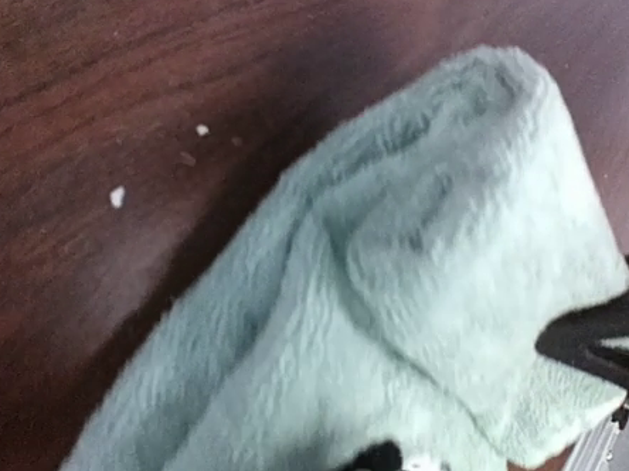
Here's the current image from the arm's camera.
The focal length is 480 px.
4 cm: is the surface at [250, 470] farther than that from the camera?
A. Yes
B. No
A. Yes
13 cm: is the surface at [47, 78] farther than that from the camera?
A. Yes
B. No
B. No
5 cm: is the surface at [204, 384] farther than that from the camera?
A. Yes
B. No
A. Yes
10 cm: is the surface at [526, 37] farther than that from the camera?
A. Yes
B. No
A. Yes
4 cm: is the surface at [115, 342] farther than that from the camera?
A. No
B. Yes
B. Yes
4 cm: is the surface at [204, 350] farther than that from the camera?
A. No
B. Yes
B. Yes
